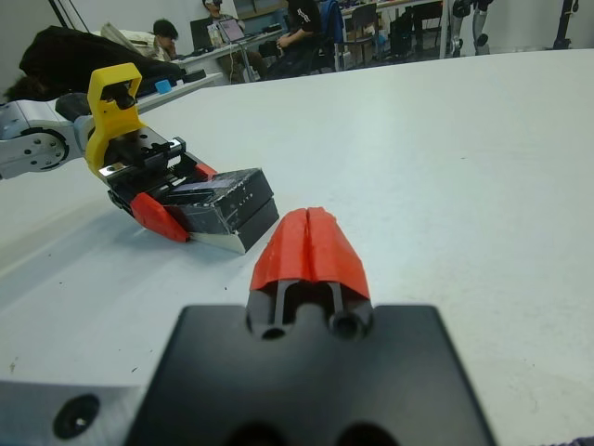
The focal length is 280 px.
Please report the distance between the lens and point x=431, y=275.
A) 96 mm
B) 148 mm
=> B
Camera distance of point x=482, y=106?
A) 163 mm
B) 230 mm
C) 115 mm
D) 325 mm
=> D
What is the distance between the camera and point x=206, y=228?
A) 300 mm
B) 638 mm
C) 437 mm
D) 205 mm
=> D
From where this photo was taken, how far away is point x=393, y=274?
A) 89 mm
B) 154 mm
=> B
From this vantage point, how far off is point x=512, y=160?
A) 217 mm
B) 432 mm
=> A
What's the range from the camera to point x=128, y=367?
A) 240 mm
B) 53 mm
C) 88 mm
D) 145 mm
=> D
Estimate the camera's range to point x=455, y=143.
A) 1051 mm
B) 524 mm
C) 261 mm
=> C
